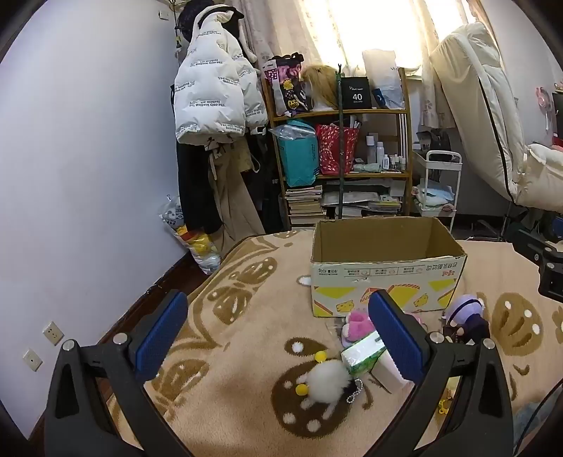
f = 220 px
### If I drew a straight line from point (145, 342) to point (308, 54), how long would it be (cm)?
131.3

### If I drew a straight line from point (305, 154) to point (282, 395), how long would it be (cm)?
94.5

### If I drew a straight line from point (241, 143) to point (334, 329), how long would it be (cm)?
98.6

### Depth estimate for point (305, 154), please. Measure in cm.
97.0

### What distance is point (231, 161) from the camera at (cm)?
103.0

### Tell me how far into the scene point (282, 395) sits, measured from the camera. Measure in cm.
22.3

